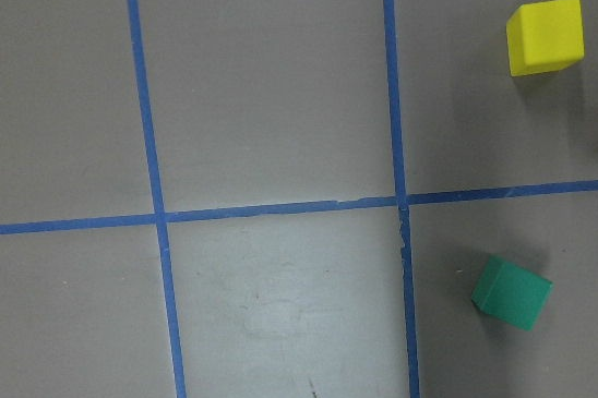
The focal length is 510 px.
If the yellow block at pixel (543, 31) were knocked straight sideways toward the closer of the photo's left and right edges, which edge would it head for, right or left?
right
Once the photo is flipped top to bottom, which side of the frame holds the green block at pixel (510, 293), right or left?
right
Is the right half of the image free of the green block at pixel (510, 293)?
no
